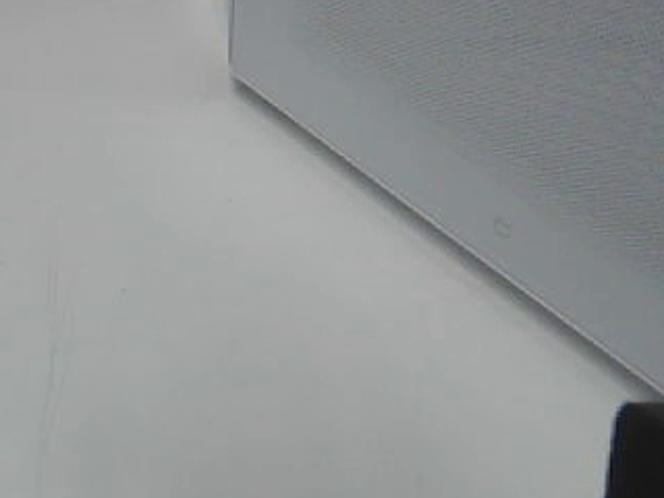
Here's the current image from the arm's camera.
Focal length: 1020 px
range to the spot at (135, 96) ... 0.534 m
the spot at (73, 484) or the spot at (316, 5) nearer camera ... The spot at (73, 484)
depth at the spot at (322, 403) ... 0.422 m
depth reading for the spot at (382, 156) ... 0.480 m
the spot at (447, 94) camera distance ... 0.427 m
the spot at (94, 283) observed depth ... 0.451 m
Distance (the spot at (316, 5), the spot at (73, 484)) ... 0.230 m
